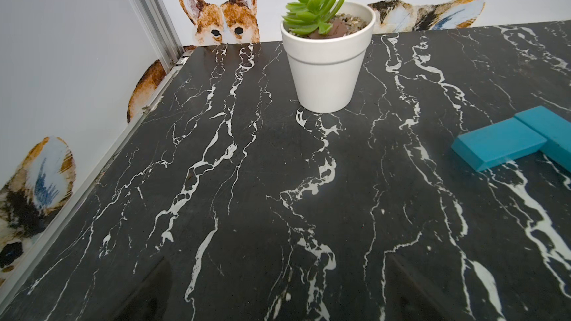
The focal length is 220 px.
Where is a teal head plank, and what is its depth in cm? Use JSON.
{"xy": [494, 145], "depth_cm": 18.8}
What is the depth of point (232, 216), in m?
0.20
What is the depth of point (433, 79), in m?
0.28
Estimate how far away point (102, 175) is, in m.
0.25
